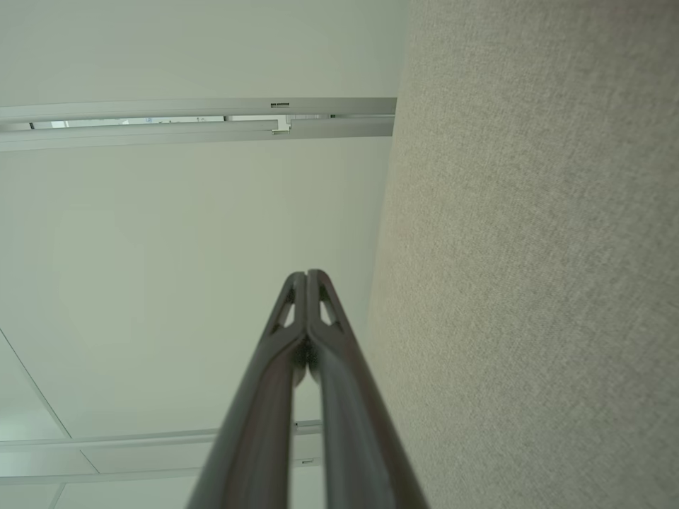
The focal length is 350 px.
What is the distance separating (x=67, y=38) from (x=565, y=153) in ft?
2.45

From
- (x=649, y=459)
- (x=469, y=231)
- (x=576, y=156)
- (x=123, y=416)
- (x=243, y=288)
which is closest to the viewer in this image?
(x=649, y=459)

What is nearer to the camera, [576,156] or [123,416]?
[576,156]

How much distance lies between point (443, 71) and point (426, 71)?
38 millimetres

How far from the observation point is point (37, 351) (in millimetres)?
810

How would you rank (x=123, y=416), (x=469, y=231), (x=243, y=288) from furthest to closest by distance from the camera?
(x=123, y=416) > (x=243, y=288) > (x=469, y=231)

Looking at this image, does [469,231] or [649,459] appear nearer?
[649,459]

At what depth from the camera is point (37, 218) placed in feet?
2.13

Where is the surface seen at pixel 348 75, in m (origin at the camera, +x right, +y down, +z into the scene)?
(0.015, -0.336, 0.655)

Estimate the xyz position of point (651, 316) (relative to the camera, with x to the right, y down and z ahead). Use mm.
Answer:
(108, 22, 132)

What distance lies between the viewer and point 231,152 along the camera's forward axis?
67.8cm

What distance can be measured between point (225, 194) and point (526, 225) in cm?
63.7

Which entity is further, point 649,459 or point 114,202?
point 114,202

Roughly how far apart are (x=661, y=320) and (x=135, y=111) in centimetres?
73.7

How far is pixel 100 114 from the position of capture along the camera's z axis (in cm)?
58.6

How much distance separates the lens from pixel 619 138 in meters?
0.14

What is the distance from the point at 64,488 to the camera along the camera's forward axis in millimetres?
1026

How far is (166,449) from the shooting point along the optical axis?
1075 millimetres

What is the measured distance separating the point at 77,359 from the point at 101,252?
359 mm

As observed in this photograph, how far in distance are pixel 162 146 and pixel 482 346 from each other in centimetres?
65.6

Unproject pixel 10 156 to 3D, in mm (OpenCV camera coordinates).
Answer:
(-632, -190, 582)

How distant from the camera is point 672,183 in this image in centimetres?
12.3

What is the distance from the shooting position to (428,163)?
0.975 ft
